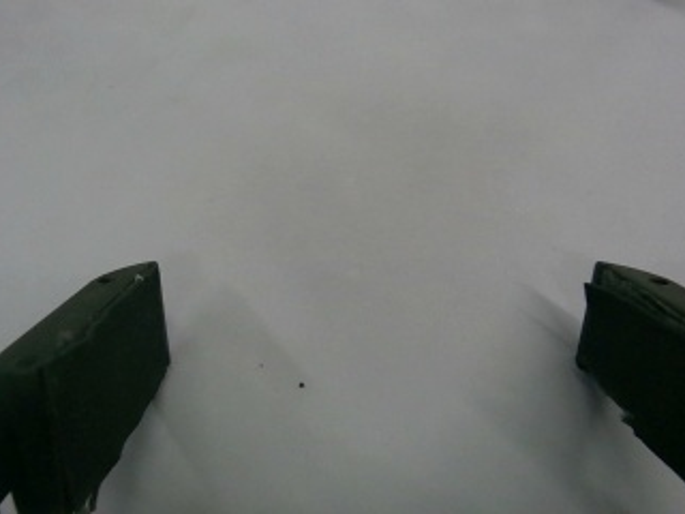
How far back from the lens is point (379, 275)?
0.108 m or so.
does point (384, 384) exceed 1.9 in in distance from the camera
Yes.
